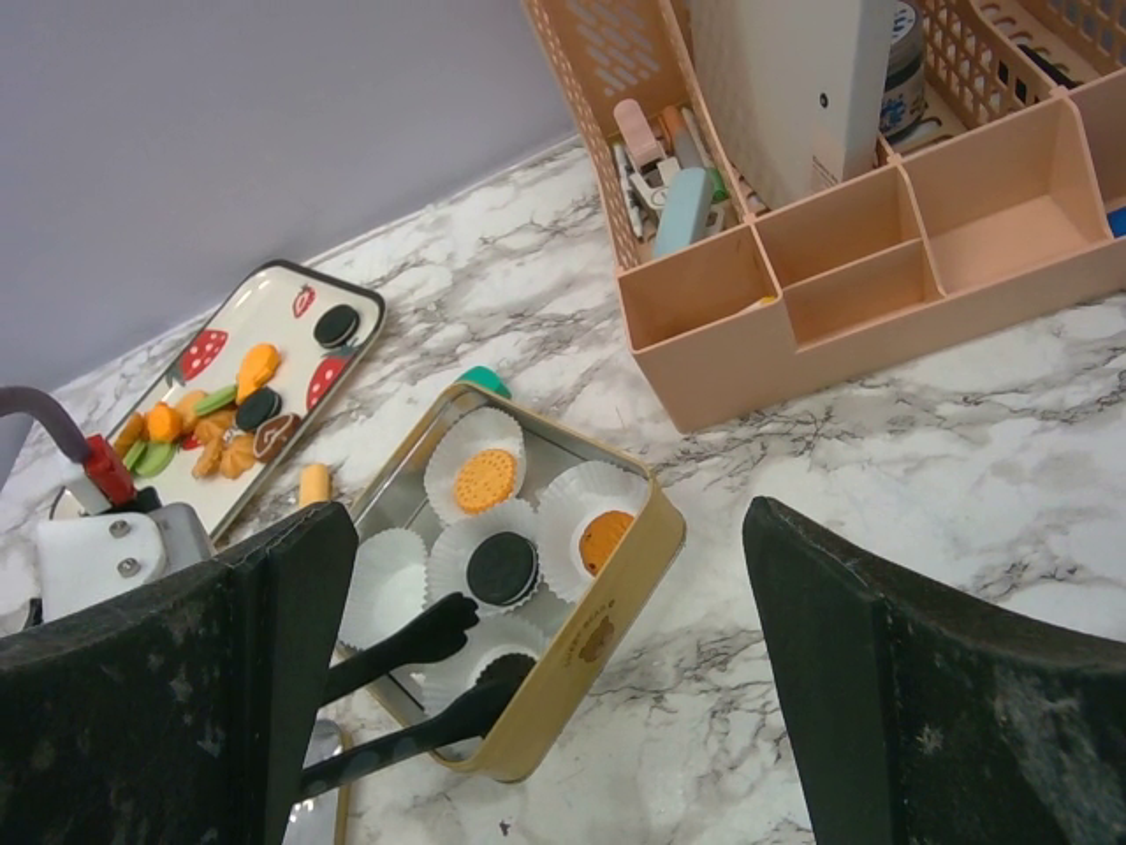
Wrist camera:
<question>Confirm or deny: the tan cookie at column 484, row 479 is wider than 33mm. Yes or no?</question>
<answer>yes</answer>
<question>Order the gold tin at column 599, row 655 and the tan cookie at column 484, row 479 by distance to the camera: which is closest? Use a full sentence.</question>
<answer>Of the two, the gold tin at column 599, row 655 and the tan cookie at column 484, row 479, the one nearest the camera is the gold tin.</answer>
